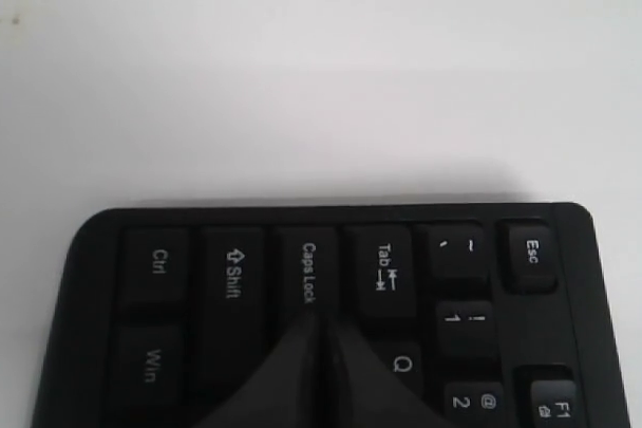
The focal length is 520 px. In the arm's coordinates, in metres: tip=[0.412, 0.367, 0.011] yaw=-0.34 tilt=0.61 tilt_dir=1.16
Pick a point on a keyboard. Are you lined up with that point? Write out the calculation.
Keyboard: pixel (476, 300)
Spot straight below the gripper: (315, 376)
Offset right in the picture: about 0.040 m
Offset up in the picture: about 0.019 m
Picture right, in the arm's axes = (cos(yaw), sin(yaw)) = (cos(-0.34), sin(-0.34)) = (0.943, -0.333)
Picture up, in the arm's axes = (-sin(yaw), cos(yaw)) = (0.333, 0.943)
Move = offset right * picture right + offset up * picture up = 0.040 * (0.943, -0.333) + 0.019 * (0.333, 0.943) = (0.044, 0.005) m
New position = tip + move = (0.412, 0.367) + (0.044, 0.005) = (0.456, 0.372) m
Distance to move = sqrt(0.044^2 + 0.005^2) = 0.044 m
Lined up (within 0.02 m)? 0.044 >= 0.02, so no
